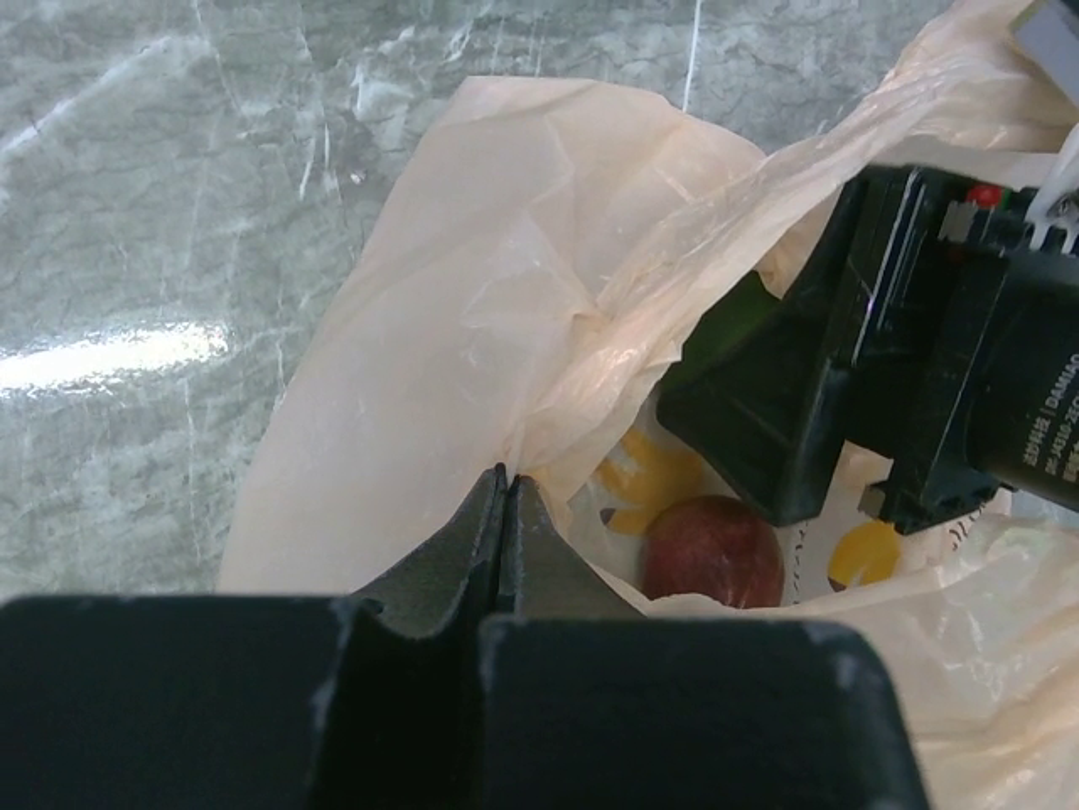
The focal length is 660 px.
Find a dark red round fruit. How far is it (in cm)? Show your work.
Location: (710, 547)
Opposite edges: (644, 551), (779, 551)
Span in pixels = 779 − 644 = 135 px
Physical span ≈ 5.4 cm
Distance from the camera = focal length × physical span / span in pixels = 660 × 5.4 / 135 = 26.4 cm
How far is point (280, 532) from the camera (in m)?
0.24
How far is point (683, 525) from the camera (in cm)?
26.9
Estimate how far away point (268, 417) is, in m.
0.24
